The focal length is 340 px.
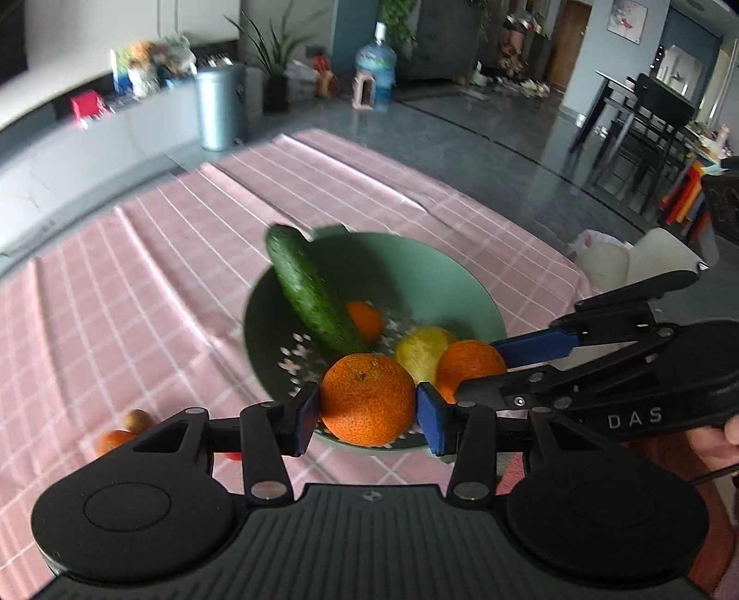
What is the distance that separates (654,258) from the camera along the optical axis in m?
0.457

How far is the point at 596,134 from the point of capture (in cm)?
259.7

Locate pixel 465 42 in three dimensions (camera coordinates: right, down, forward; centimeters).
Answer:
(91.4, -257.7, 251.1)

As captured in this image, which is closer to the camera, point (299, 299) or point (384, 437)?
point (384, 437)

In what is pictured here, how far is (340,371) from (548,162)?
2343 millimetres

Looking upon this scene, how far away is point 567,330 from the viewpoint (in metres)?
0.168

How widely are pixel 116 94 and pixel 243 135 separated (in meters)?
0.761

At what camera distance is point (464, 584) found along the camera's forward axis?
1.48 inches

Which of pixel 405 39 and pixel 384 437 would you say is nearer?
pixel 384 437

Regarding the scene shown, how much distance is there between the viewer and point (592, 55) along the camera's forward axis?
8.204 feet

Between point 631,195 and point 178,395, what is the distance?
9.625 feet

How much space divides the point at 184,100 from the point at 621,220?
2.477 metres

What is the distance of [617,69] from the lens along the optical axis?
2337mm

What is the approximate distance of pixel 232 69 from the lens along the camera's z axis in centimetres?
115.9

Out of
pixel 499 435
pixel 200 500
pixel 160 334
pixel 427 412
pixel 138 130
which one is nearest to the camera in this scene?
pixel 200 500

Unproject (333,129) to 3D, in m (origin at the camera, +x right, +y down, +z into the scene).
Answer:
(-0.205, -0.957, 1.662)

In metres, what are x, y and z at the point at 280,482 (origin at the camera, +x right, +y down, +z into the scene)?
(-0.019, 0.036, 0.062)

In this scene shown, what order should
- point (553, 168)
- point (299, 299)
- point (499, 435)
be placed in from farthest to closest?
1. point (553, 168)
2. point (299, 299)
3. point (499, 435)

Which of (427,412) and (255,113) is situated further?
(255,113)

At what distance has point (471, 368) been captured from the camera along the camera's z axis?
0.568 feet

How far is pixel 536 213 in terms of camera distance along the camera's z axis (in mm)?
1396

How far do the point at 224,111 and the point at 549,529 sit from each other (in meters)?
1.690

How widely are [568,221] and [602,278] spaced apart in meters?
1.134
